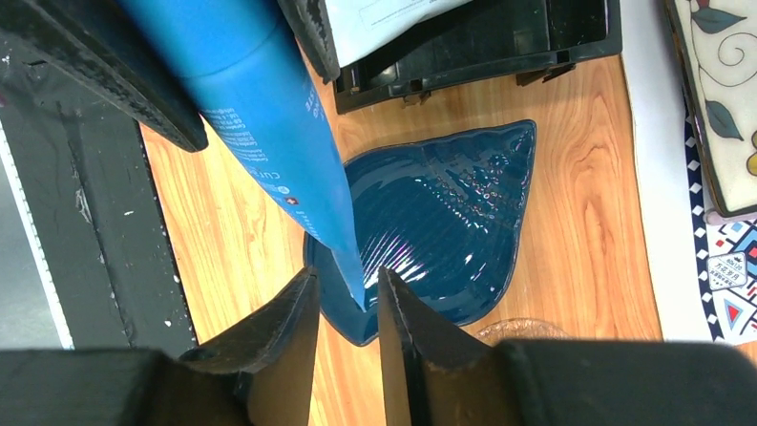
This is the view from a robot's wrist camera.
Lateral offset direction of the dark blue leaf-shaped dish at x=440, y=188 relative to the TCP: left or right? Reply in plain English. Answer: For alignment with the dark blue leaf-shaped dish at x=440, y=188, the direction of travel is right.
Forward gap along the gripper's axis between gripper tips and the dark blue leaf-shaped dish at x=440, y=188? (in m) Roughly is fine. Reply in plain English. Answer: The approach depth from the fingertips to the dark blue leaf-shaped dish at x=440, y=188 is about 0.14 metres.
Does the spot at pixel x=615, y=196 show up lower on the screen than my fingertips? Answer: No.
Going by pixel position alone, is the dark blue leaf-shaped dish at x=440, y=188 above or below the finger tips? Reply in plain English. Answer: In the 2D image, the dark blue leaf-shaped dish at x=440, y=188 is above the finger tips.
